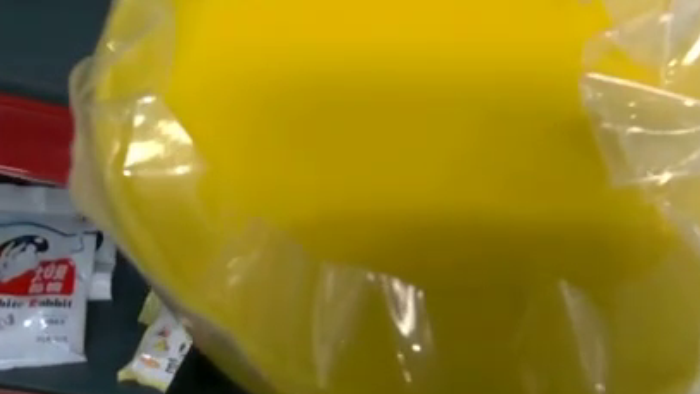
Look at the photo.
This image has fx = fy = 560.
Query: does the spot at pixel (6,153) exceed 20 cm in distance from the camera
Result: yes
Query: What's the z-distance of the spot at pixel (55,358) from the camera (centimeters)? No need to be exact.
Result: 59 cm
Query: Tell me the distance between the camera and the spot at pixel (6,329). Answer in centimeters. No need to be exact.
Result: 58 cm
Query: Please compare the spot at pixel (35,19) and the spot at pixel (28,298) and say which is nearer to the camera.
Result: the spot at pixel (35,19)
Query: Which has the lower depth value, the spot at pixel (62,93) or the spot at pixel (30,200)?
Result: the spot at pixel (62,93)
